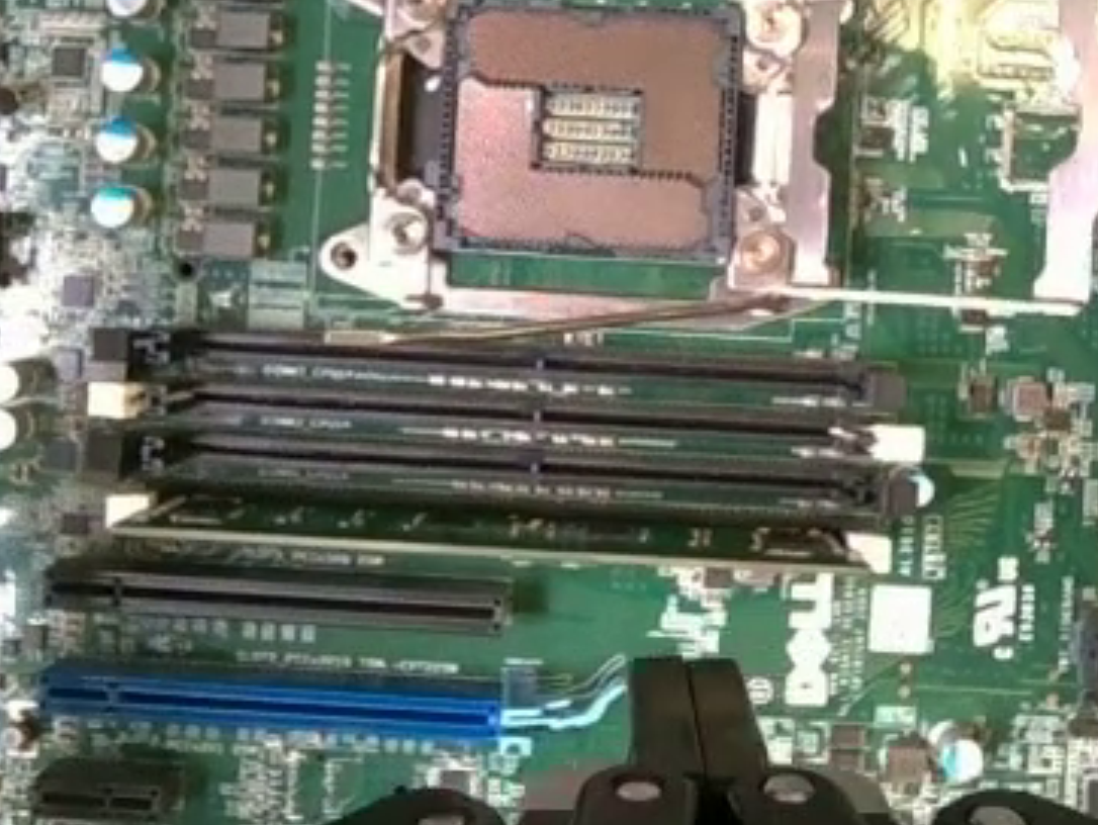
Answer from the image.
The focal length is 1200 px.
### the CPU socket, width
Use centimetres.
5.8 cm.

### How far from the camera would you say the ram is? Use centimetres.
23.6 cm.

